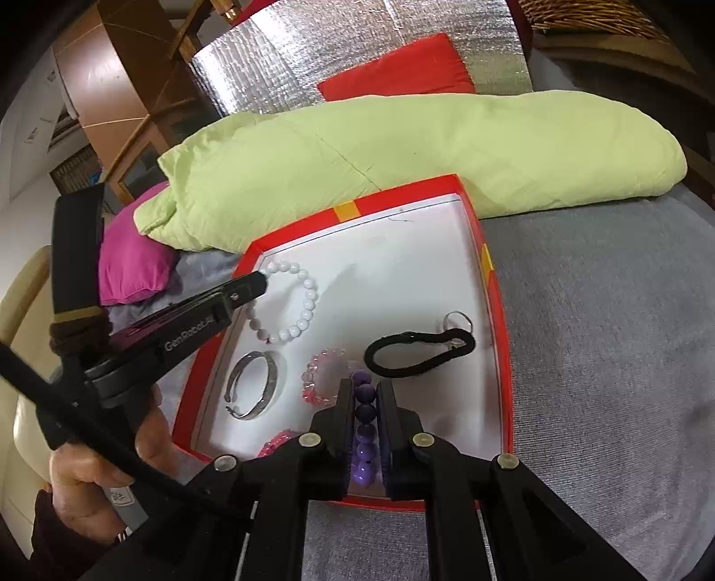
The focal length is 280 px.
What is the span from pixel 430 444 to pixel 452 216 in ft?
0.71

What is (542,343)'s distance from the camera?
14.8 cm

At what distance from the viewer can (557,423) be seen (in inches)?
4.55

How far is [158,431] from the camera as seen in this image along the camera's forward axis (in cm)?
11.3

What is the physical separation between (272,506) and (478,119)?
31.8 cm

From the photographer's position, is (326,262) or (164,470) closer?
(164,470)

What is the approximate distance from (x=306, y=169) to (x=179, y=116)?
0.80 m

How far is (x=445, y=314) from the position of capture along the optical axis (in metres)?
0.18

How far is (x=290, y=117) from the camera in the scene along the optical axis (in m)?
0.27

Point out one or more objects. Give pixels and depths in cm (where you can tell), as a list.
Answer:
- black strap [421, 351]: 16.7 cm
- silver bangle [255, 388]
- pink bracelet [321, 379]
- red box [487, 267]: 15.8 cm
- purple bead bracelet [364, 429]
- white bead bracelet [285, 308]

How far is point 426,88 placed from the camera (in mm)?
508

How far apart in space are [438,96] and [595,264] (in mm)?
244

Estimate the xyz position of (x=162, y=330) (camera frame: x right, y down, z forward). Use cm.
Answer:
(-8.4, 0.6, 9.3)

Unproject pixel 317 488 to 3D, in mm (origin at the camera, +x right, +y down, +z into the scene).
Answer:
(-13, 48, 65)

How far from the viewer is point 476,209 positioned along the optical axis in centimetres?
24.0

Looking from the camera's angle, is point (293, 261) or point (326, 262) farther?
point (293, 261)

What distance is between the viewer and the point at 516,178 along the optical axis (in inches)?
8.17

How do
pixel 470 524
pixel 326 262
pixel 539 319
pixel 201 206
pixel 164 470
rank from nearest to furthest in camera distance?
1. pixel 470 524
2. pixel 164 470
3. pixel 539 319
4. pixel 326 262
5. pixel 201 206
